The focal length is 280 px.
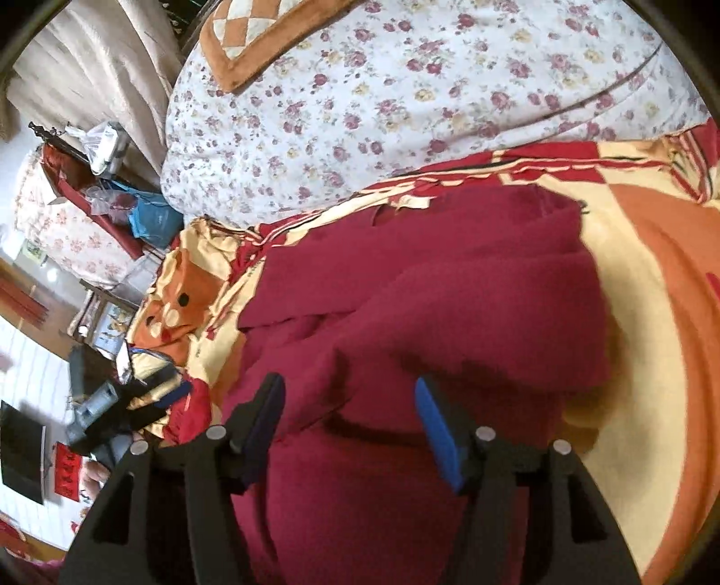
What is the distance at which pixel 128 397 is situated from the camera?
0.634ft

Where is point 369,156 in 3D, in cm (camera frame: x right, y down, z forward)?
(3.3, -22.8, 37.3)

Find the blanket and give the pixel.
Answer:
(652, 293)

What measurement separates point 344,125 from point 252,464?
17.42 inches

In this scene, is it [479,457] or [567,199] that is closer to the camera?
[479,457]

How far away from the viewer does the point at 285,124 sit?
0.422m

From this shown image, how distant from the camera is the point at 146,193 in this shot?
2.885ft

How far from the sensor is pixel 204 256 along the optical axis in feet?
2.034

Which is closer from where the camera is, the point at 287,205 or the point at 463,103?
the point at 463,103

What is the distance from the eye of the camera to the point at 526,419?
11.7 centimetres

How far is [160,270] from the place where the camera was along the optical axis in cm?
66.9

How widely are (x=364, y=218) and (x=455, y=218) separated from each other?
13.9cm

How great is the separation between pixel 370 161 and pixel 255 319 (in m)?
0.284

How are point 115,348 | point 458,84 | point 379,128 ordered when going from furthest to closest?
point 115,348 > point 379,128 > point 458,84

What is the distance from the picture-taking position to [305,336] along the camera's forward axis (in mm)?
268

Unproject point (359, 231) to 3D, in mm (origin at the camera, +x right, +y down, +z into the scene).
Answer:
(14, -92, 328)

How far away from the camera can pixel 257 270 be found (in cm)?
48.4

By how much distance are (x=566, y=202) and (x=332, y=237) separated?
0.893ft
